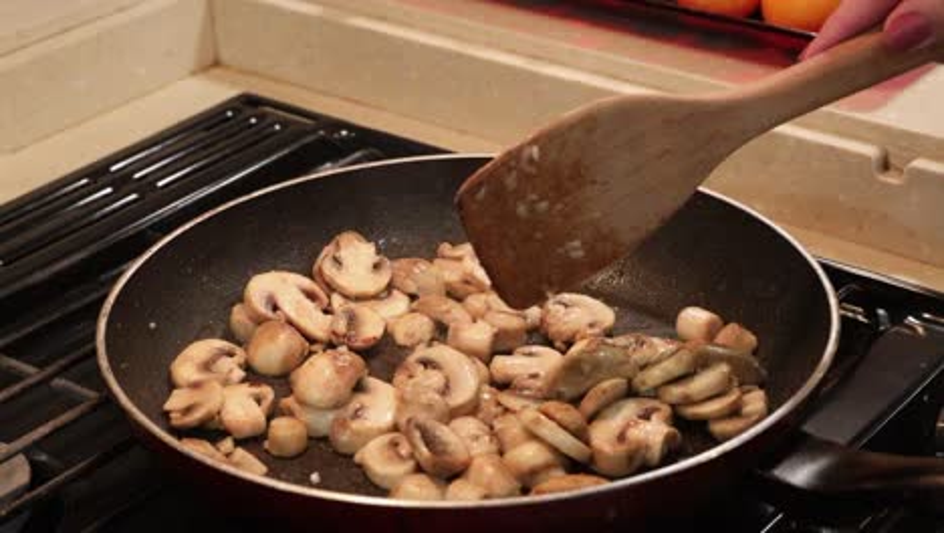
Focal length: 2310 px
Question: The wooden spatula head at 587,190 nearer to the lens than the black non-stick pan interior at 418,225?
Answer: yes

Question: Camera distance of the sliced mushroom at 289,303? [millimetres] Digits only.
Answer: 879

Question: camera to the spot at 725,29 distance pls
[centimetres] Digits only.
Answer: 97.8

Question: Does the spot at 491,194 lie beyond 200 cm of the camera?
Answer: no

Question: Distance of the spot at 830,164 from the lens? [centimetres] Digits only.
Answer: 92.5

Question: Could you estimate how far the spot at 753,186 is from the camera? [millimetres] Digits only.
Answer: 952

